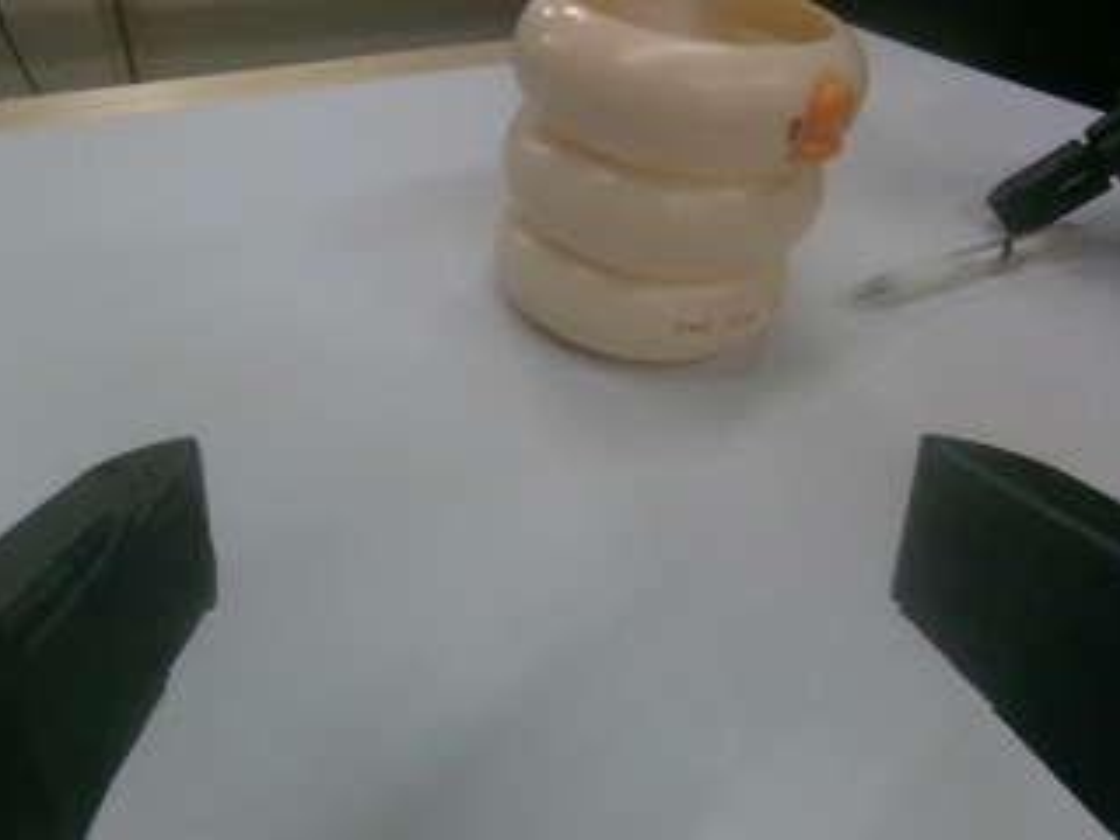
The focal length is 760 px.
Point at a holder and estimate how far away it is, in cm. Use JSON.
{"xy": [673, 173], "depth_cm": 20.6}
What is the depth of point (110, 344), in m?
0.238
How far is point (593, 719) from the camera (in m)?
0.162
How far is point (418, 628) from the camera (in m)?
0.174
